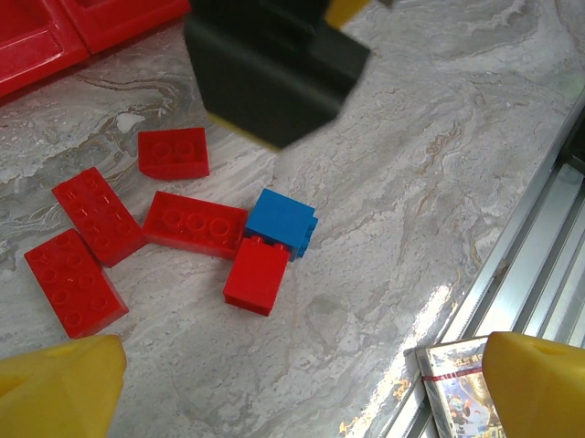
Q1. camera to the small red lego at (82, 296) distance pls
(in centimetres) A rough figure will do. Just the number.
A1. 22

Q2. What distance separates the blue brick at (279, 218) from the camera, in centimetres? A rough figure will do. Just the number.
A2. 24

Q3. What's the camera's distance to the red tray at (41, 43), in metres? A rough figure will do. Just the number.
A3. 0.26

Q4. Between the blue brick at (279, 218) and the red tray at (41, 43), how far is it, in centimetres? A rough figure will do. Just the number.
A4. 22

